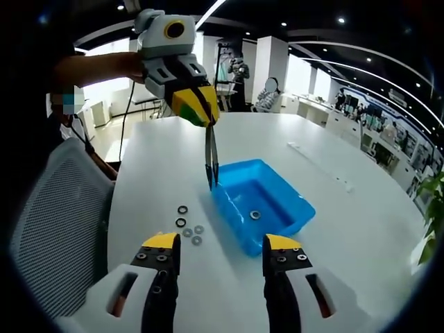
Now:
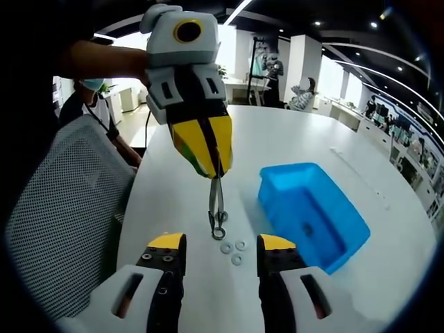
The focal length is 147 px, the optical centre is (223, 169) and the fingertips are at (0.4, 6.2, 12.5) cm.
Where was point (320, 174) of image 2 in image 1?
[266, 168]
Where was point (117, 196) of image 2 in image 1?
[100, 208]
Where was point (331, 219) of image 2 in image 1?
[281, 205]
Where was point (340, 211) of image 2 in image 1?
[286, 197]
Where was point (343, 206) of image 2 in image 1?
[288, 192]
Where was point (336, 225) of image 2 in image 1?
[284, 209]
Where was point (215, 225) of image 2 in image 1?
[178, 216]
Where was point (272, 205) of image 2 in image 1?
[222, 197]
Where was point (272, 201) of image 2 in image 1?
[222, 194]
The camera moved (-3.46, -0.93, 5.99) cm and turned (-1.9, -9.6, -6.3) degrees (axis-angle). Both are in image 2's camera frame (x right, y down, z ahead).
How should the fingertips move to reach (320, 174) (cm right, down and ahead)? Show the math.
In image 1: (266, 168)
Lens distortion: too large to triangulate
Depth by eye ≈ 21.6 cm
Right of the camera ≈ 17.1 cm
Down from the camera ≈ 0.8 cm
Offset = (right, down, depth) − fingertips = (17.1, 0.8, 21.6) − (0.4, 6.2, 12.5) = (16.7, -5.4, 9.1) cm
Between the fingers? no
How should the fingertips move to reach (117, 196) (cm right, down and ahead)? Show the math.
In image 1: (100, 208)
Lens distortion: too large to triangulate
Depth by eye ≈ 20.6 cm
Right of the camera ≈ -18.5 cm
Down from the camera ≈ 4.7 cm
Offset = (right, down, depth) − fingertips = (-18.5, 4.7, 20.6) − (0.4, 6.2, 12.5) = (-18.9, -1.5, 8.1) cm
Between the fingers? no
